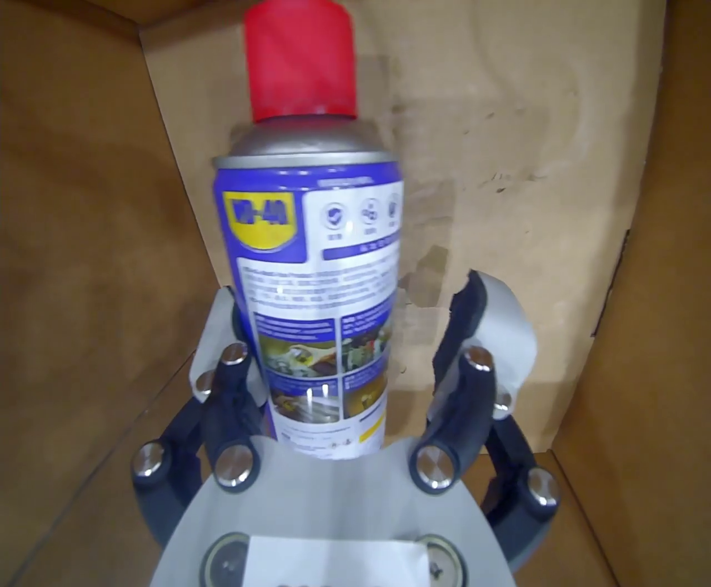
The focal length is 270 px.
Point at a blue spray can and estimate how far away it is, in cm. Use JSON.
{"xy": [315, 268], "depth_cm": 7.0}
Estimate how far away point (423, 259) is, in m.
0.136
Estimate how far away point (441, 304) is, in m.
0.147
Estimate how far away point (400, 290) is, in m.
0.145
